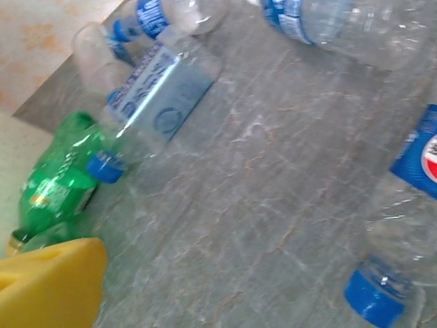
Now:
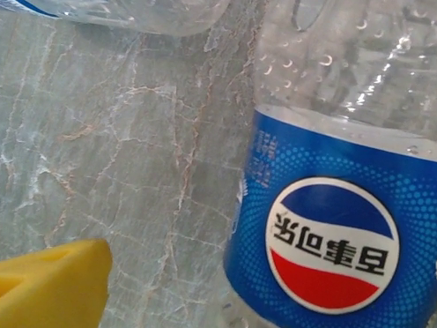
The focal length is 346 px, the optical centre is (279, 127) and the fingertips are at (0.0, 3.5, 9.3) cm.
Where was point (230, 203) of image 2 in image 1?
[376, 167]
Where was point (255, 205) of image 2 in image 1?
[421, 141]
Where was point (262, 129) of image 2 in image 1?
[434, 110]
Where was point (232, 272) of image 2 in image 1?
[398, 168]
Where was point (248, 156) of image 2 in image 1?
[420, 122]
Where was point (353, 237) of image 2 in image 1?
out of view
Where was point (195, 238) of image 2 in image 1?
[347, 182]
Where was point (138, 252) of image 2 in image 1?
[306, 183]
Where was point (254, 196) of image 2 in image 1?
[421, 137]
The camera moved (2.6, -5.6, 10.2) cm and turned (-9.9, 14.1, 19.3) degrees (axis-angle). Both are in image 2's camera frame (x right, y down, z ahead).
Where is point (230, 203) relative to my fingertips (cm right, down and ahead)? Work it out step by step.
Same point in image 1: (376, 167)
Lens distortion: small
Without the rotation = (376, 167) rotated by (9.9, -14.1, -19.3) degrees = (287, 88)
Shift in y = 88 - 203 = -115 px
Pixels from centre = 88 - 127 = -39 px
Depth = (focal length × move down - pixels from centre × move ahead) / shift = (346 × (-5.6) - (-39) × 10.2) / (-115) = (-1937.6 - (-397.8)) / (-115) = -1539.8 / (-115) = 13.4 cm
Right of the camera = (x - centre x) × depth / focal length = (230 - 279) × 13.4 / 346 = -1.9 cm
Down from the camera = (y - centre y) × depth / focal length = (203 - 127) × 13.4 / 346 = 2.9 cm
From the fingertips = (right, down, depth) - fingertips = (-1.9, 2.9, 13.4) - (0.0, 3.5, 9.3) = (-1.9, -0.6, 4.1) cm
Would the fingertips close on that exact spot? no
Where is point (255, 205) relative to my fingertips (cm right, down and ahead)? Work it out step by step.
Same point in image 1: (421, 141)
Lens distortion: small
Without the rotation = (421, 141) rotated by (9.9, -14.1, -19.3) degrees = (319, 51)
Shift in y = 51 - 205 = -154 px
Pixels from centre = 51 - 127 = -76 px
Depth = (focal length × move down - pixels from centre × move ahead) / shift = (346 × (-5.6) - (-76) × 10.2) / (-154) = (-1937.6 - (-775.2)) / (-154) = -1162.4 / (-154) = 7.5 cm
Right of the camera = (x - centre x) × depth / focal length = (255 - 279) × 7.5 / 346 = -0.5 cm
Down from the camera = (y - centre y) × depth / focal length = (205 - 127) × 7.5 / 346 = 1.7 cm
From the fingertips = (right, down, depth) - fingertips = (-0.5, 1.7, 7.5) - (0.0, 3.5, 9.3) = (-0.5, -1.8, -1.8) cm
Would the fingertips close on that exact spot? no
